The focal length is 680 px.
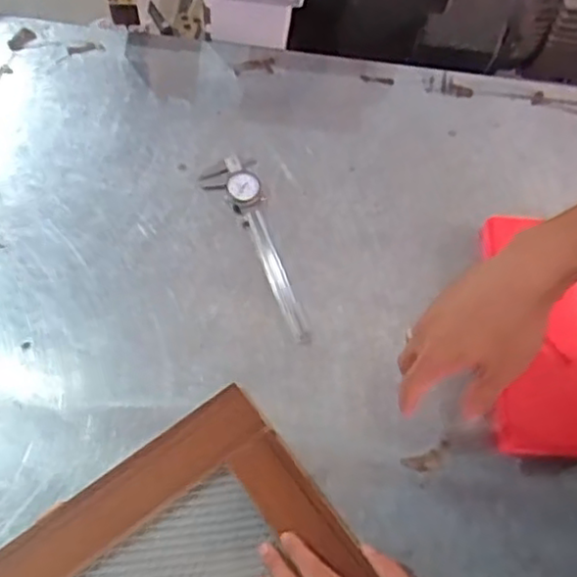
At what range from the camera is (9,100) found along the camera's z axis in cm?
78.2

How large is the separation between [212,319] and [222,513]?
0.634 feet

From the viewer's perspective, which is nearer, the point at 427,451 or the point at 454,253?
the point at 427,451

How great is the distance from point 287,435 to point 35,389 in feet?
0.848

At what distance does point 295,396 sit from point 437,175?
0.309 metres

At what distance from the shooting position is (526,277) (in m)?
0.522

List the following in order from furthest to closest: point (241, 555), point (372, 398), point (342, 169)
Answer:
1. point (342, 169)
2. point (372, 398)
3. point (241, 555)

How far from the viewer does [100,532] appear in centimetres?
61.8

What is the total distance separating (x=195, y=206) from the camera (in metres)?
0.763

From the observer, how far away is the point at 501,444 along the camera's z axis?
0.685 metres

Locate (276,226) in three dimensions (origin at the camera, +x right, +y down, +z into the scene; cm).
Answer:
(-1.7, -6.9, 76.4)

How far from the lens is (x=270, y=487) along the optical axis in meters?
0.653

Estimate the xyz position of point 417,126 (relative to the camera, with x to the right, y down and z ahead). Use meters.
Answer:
(0.147, -0.191, 0.824)

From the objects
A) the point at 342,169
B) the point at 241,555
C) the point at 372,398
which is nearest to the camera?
the point at 241,555

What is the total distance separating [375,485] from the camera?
2.219 ft

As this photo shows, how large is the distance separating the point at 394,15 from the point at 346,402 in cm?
47.4

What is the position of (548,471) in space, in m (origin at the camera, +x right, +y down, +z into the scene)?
(0.243, 0.175, 0.699)

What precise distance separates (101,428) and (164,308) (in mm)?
142

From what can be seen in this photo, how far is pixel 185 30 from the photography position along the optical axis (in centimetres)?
112.1

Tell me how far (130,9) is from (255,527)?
59.3 cm

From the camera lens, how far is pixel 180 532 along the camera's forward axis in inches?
24.98

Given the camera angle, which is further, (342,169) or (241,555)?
(342,169)

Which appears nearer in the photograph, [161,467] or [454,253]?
[161,467]
